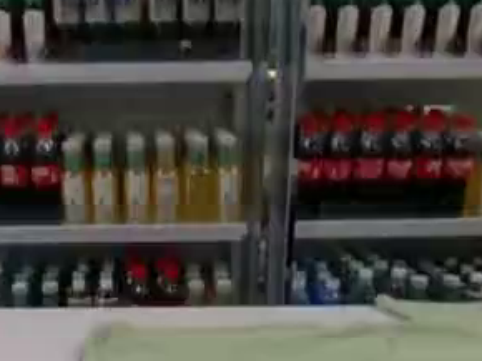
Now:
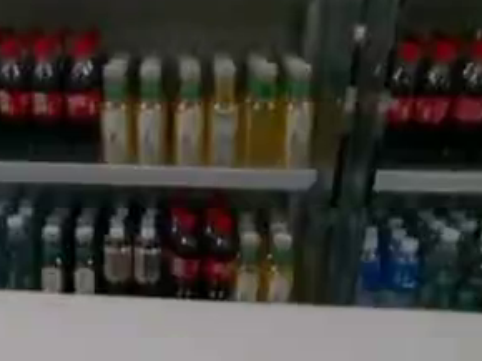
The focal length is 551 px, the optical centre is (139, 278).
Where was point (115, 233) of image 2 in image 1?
[77, 286]
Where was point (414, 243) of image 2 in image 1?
[337, 282]
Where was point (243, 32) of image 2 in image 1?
[180, 113]
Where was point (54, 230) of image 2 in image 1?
[22, 285]
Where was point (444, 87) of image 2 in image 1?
[345, 152]
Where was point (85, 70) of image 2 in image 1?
[47, 146]
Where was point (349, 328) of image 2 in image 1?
[249, 319]
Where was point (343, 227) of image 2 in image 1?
[274, 271]
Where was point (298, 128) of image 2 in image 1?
[229, 189]
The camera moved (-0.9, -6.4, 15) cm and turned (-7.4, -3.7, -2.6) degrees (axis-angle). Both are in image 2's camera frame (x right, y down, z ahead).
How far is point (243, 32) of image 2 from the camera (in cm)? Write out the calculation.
Match in image 1: (180, 113)
Lens distortion: small
With the camera's turn undone = (180, 113) rotated by (7.4, 3.7, 2.6) degrees = (229, 33)
Disparity in x = 229 - 243 = -14 px
Pixels from centre = 229 - 139 = 90 px
Depth = (focal length * move right - pixels from centre * move ahead) / disparity = (551 * (-0.9) - 90 * 15) / (-14) = (-495.9 - 1350) / (-14) = -1845.9 / (-14) = 131.8 cm
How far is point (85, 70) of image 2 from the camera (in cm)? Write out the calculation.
Match in image 1: (47, 146)
Lens distortion: small
With the camera's turn undone = (47, 146) rotated by (7.4, 3.7, 2.6) degrees = (88, 66)
Disparity in y = 66 - 70 = -4 px, too small to triangulate
Estimated depth ≈ 108.7 cm
